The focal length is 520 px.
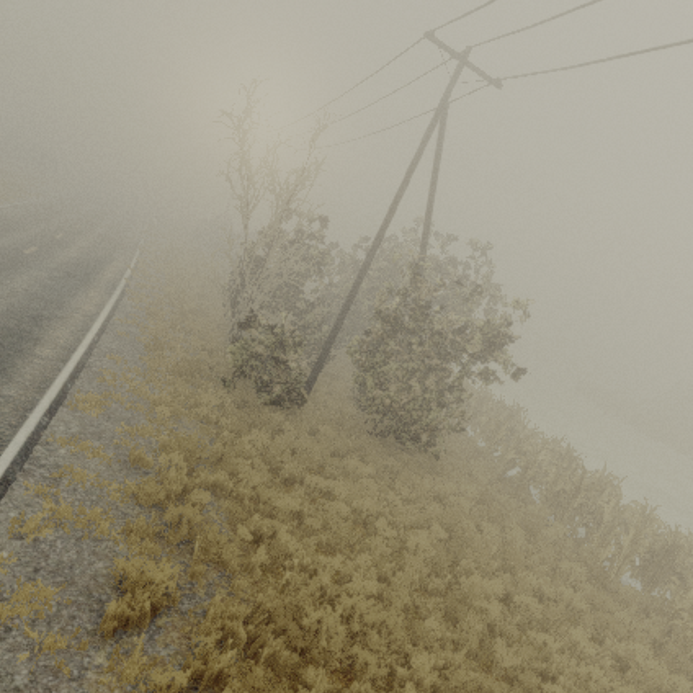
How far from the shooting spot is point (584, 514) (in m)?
16.4

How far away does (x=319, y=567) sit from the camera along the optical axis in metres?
8.90

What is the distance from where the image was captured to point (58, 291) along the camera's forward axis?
18298 millimetres

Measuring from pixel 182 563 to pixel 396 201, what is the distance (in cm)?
1281

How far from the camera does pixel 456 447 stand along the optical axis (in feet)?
59.6

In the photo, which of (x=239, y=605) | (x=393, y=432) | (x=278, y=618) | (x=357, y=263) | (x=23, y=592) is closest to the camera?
(x=23, y=592)

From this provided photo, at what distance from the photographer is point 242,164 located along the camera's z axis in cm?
1964

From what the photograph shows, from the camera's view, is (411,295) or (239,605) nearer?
(239,605)

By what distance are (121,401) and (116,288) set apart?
11.4 meters

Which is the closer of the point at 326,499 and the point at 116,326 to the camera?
the point at 326,499

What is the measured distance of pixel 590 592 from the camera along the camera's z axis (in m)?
11.0

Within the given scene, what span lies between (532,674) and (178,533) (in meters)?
5.86

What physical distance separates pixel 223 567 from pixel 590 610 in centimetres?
823

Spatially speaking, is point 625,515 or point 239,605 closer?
point 239,605

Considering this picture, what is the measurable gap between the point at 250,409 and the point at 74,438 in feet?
18.1

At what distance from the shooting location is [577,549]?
1348 centimetres

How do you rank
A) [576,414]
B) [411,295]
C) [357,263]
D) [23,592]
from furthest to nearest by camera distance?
1. [576,414]
2. [357,263]
3. [411,295]
4. [23,592]

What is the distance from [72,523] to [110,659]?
2.58 metres

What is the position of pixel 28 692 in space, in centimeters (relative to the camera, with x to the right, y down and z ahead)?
(-320, 350, 531)

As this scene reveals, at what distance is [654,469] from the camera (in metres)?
32.9
